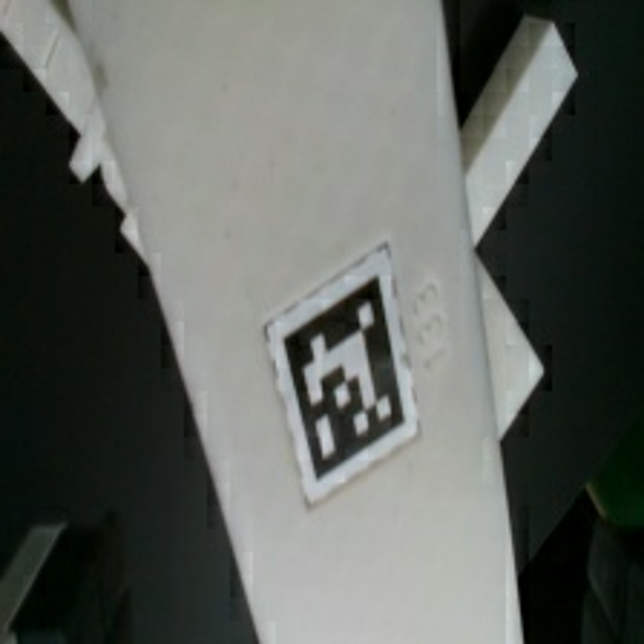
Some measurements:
When you look at this photo, can you tell me which of the two, point (501, 421) or point (449, 245), is positioned farther away from the camera that took it? Tell me briefly. When point (501, 421) and point (449, 245) are compared by camera distance, the farther is point (501, 421).
When you look at this photo, can you tell me which of the two, point (228, 406) or point (33, 461), is positioned farther away from the camera that took it? Tell me briefly. When point (228, 406) and point (33, 461) are compared by camera distance, the farther is point (33, 461).
camera to point (231, 142) distance pls
Tell me briefly. Relative to the camera, point (231, 142) sits at a depth of 8.0 cm.
Point (231, 142) is how far from point (274, 79)? Tell me briefly. The estimated distance from point (231, 142) to point (274, 79) is 1.0 cm.
What's the distance from my viewpoint to point (274, 79)? Tell me briefly. Point (274, 79) is at a depth of 7.9 cm.
